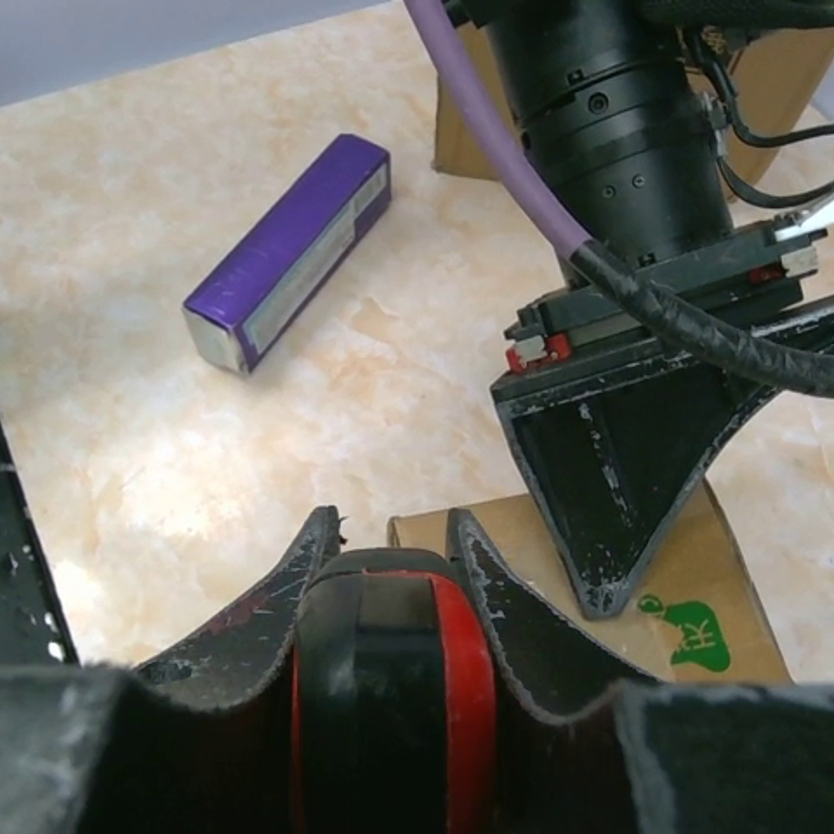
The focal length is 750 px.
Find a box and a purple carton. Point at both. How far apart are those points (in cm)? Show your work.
Box: pixel (690, 629), depth ≈ 24.0 cm
Purple carton: pixel (245, 304), depth ≈ 45.6 cm
Offset across the image ≈ 23.7 cm
Depth offset = 45.6 - 24.0 = 21.6 cm
Distance = √(offset across the image² + depth offset²) = √(23.7² + 21.6²) = 32.1 cm
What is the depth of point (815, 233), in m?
0.212
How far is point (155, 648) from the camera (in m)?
0.404
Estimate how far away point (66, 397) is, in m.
0.475
